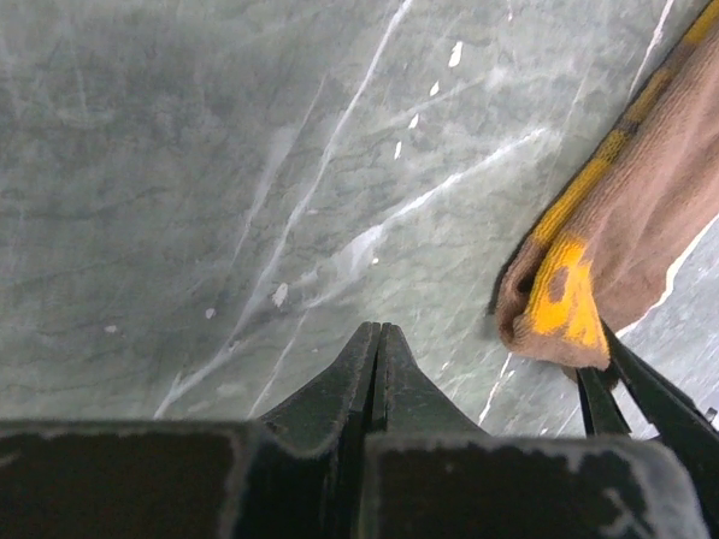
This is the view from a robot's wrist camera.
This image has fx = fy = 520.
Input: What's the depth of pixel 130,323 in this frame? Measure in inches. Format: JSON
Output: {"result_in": 5.0}
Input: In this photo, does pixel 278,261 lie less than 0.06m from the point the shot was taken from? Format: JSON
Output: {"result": false}
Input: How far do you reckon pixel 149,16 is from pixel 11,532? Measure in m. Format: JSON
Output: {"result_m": 0.093}
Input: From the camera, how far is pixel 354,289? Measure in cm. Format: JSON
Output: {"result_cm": 16.4}
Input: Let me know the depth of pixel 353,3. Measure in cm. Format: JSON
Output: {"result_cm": 11.9}
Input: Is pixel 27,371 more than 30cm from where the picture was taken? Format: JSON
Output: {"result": false}
